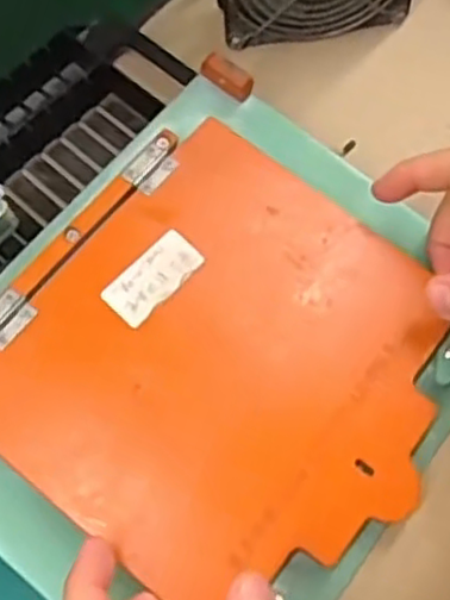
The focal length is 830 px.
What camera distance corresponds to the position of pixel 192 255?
413 millimetres

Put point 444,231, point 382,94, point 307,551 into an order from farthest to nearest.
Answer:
point 382,94, point 444,231, point 307,551

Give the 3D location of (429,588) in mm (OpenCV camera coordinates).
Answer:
(94, 132, 396)

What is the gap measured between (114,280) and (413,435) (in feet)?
0.523

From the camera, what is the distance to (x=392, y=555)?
15.64 inches

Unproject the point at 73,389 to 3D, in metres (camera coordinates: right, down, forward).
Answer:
(-0.071, 0.041, 0.391)

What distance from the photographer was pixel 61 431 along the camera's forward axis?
38.5 cm

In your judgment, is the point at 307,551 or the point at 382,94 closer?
the point at 307,551

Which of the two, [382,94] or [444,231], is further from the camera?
[382,94]

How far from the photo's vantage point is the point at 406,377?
40.3cm

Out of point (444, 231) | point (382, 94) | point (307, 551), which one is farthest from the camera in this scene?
point (382, 94)

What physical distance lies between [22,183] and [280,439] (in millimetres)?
217

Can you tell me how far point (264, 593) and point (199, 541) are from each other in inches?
2.25

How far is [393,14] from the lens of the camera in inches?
20.23

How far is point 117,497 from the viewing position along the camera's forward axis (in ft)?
1.237

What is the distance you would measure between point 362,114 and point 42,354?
0.765 feet

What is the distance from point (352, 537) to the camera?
378 mm

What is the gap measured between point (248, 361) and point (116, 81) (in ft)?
0.641

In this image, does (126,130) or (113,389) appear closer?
(113,389)

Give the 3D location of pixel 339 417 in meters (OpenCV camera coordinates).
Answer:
(0.054, 0.054, 0.394)

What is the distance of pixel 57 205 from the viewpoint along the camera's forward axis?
477 millimetres

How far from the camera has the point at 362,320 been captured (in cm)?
41.0

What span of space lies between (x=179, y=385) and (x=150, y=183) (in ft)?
0.347
